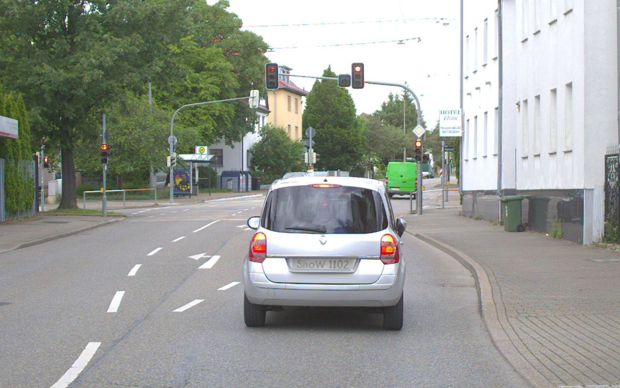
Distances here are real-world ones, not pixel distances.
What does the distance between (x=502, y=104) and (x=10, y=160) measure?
16353mm

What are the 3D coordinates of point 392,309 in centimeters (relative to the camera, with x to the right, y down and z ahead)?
(81, 112, 1318)

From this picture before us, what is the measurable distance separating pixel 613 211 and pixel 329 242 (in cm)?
1529

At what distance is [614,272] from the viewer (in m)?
20.9

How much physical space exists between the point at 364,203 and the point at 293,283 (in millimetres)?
1058

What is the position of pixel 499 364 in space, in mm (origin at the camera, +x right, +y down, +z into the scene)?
(1619, 1454, 11541)

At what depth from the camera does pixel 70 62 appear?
56.2 metres

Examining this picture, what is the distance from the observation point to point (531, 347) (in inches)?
497

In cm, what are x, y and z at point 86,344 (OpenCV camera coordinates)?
(-210, 140, 1271)

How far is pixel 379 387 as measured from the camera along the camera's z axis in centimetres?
1020

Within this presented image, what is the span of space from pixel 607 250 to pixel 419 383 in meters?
16.6

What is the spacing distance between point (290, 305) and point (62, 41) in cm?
4953

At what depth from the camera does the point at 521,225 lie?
115 feet

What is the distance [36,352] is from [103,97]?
4553 cm

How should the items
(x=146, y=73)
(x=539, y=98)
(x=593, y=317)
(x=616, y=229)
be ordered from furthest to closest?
1. (x=146, y=73)
2. (x=539, y=98)
3. (x=616, y=229)
4. (x=593, y=317)

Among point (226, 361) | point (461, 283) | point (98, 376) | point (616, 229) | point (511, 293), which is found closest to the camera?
point (98, 376)

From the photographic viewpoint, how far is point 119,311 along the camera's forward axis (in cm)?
1597

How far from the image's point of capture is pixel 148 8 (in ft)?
184

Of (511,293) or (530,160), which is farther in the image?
(530,160)

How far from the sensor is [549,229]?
111 feet

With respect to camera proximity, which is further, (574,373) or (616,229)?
(616,229)

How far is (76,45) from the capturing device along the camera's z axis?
5601cm

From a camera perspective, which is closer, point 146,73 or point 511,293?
point 511,293
